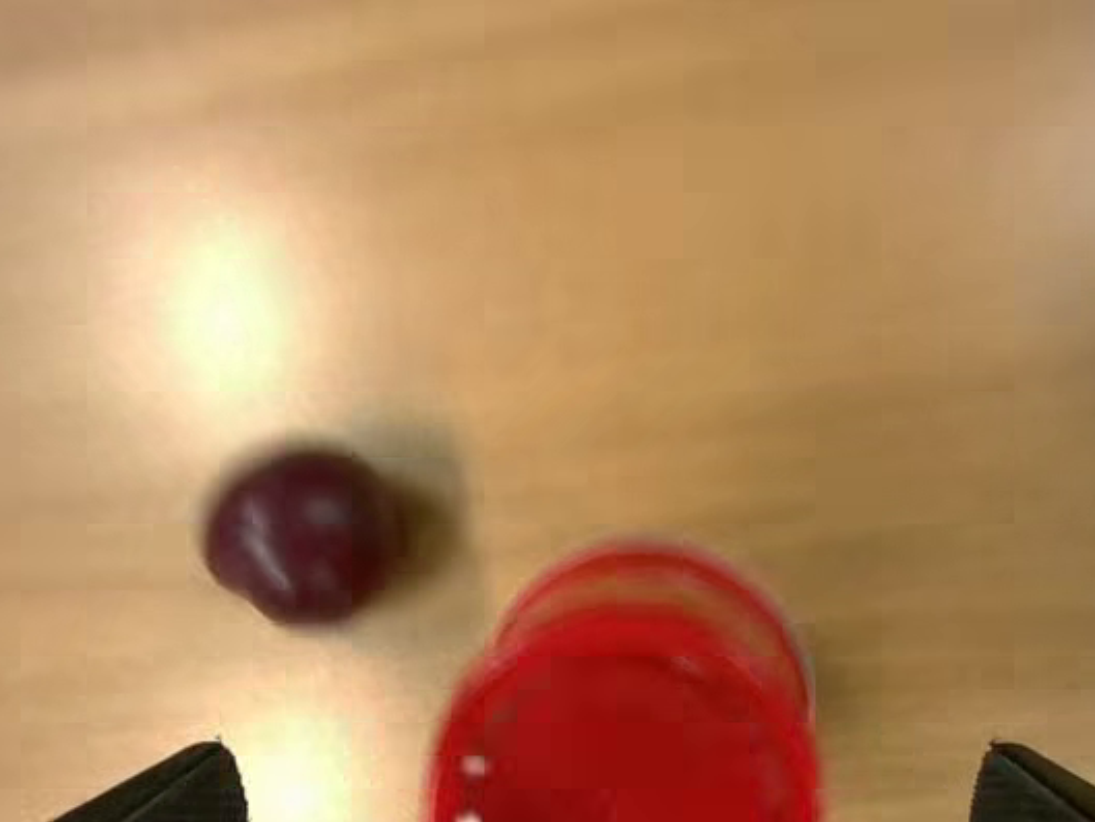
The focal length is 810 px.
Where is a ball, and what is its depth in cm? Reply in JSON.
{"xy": [301, 533], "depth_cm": 20.6}
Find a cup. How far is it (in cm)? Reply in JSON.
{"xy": [628, 789], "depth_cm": 11.8}
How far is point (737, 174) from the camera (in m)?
0.249
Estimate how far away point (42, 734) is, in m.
0.249
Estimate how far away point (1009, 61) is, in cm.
24.6
